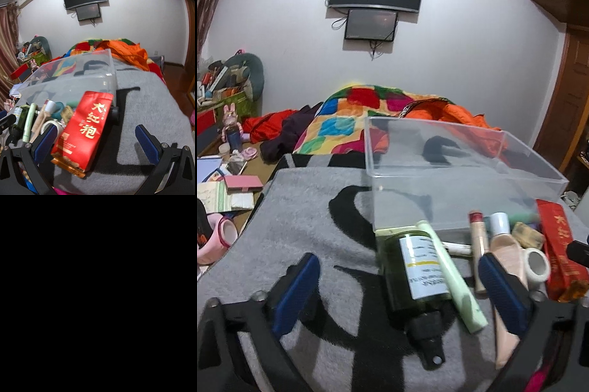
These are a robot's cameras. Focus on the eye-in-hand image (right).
What depth does the camera see the beige tube at (506, 252) at? A rough figure will do.
150 mm
What's the as-the-crow-flies distance from the pale green tube at (451, 278) to the beige tube at (506, 252)? A rough figure will do.
61 mm
Is the surface at (530, 138) set back farther from the camera than the dark green spray bottle at (415, 271)? (yes/no)
yes
I'd like to know the distance between the dark green spray bottle at (415, 271) and the grey blanket at (303, 217). A rough figure will do.
138 mm
Looking at this photo, would you say the colourful quilt at (348, 121) is nearer to the camera than the pale green tube at (451, 278)? (yes/no)
no
Would the grey blanket at (303, 217) be more than 90 mm from the camera in this shot? (yes/no)
yes
How far is the surface at (318, 82) from where the picture was taken? A rough figure will do.
1436 mm
Depth to the surface at (384, 286), please. A rough figure will do.
144 mm
